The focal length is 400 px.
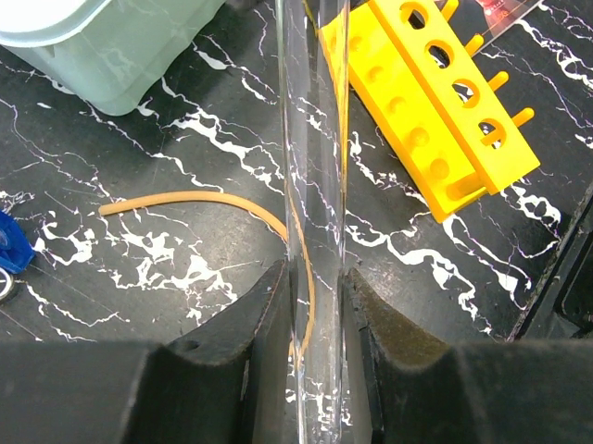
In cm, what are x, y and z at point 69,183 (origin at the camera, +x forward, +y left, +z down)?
(31.0, 16.9, -2.9)

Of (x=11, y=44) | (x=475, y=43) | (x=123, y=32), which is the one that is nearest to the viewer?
(x=11, y=44)

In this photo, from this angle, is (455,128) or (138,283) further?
(138,283)

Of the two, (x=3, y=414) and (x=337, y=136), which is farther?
(x=337, y=136)

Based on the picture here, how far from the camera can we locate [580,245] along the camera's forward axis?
1.118 feet

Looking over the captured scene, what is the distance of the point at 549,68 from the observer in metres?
0.378

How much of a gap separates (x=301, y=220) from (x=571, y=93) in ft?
1.296

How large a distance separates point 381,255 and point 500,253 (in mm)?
109

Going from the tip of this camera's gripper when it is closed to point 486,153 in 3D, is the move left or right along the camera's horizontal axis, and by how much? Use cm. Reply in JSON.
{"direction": "right", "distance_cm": 11.5}

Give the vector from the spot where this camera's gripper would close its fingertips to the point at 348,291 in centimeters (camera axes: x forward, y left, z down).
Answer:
(-3.5, -0.7, 0.1)

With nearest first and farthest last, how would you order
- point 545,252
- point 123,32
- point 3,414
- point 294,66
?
point 3,414 < point 294,66 < point 123,32 < point 545,252

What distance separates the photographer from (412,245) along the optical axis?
32.9cm

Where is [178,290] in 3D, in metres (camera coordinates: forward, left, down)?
(0.303, 0.087, 0.051)

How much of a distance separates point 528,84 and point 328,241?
14.15 inches

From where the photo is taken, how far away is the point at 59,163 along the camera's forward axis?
0.312 m

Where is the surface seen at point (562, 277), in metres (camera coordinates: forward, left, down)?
(0.333, -0.234, 0.049)

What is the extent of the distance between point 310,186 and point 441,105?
18.2cm

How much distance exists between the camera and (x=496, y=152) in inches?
9.87

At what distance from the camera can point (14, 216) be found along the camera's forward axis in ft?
0.988

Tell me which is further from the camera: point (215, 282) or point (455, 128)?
point (215, 282)

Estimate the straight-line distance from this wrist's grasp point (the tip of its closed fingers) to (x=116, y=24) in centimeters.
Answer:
18.1

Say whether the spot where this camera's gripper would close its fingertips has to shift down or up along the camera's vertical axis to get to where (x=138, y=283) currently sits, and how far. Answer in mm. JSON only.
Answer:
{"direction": "down", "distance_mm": 26}

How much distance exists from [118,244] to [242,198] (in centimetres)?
9.7

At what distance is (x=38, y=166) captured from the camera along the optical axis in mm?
310

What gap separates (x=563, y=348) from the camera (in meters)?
0.032

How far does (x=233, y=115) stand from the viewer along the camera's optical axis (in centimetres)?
33.3

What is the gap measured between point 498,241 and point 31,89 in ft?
1.306
